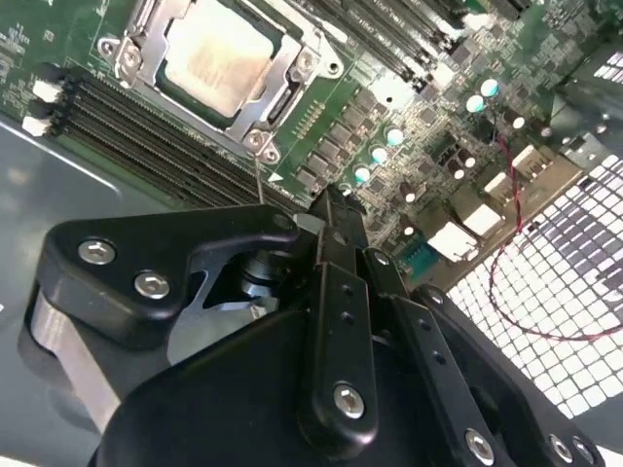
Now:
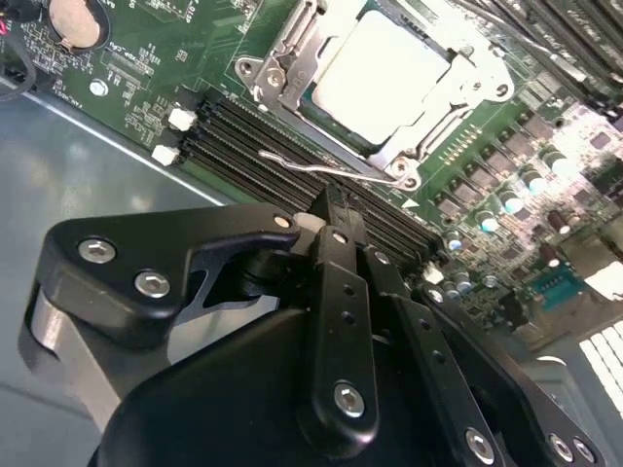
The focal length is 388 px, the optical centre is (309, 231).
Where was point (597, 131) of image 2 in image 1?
[423, 107]
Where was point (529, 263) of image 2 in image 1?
[394, 235]
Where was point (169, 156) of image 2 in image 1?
[40, 128]
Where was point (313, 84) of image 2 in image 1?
[165, 61]
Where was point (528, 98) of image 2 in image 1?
[358, 76]
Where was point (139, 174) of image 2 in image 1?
[17, 148]
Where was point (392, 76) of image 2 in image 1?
[232, 54]
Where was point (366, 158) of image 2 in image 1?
[223, 131]
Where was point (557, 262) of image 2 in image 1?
[411, 230]
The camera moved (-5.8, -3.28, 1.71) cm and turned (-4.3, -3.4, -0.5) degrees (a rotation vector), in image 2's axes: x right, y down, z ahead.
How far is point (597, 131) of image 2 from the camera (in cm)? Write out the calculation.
Same point in image 1: (423, 107)
Lens distortion: small
With the camera's turn undone = (423, 107) rotated by (4.3, 3.4, 0.5) degrees = (453, 72)
Parallax in x = 453 - 597 = -144 px
Pixels from centre = 453 - 309 = 144 px
Depth = (focal length * move right - pixels from centre * move ahead) / parallax = (388 * (-5.8) - 144 * 1.71) / (-144) = (-2250.4 - 246.24) / (-144) = -2496.64 / (-144) = 17.3 cm
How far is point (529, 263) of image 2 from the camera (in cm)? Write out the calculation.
Same point in image 1: (394, 235)
Lens distortion: small
With the camera's turn undone = (394, 235) rotated by (4.3, 3.4, 0.5) degrees = (419, 207)
Parallax in x = 419 - 529 = -110 px
Pixels from centre = 419 - 309 = 110 px
Depth = (focal length * move right - pixels from centre * move ahead) / parallax = (388 * (-5.8) - 110 * 1.71) / (-110) = (-2250.4 - 188.1) / (-110) = -2438.5 / (-110) = 22.2 cm
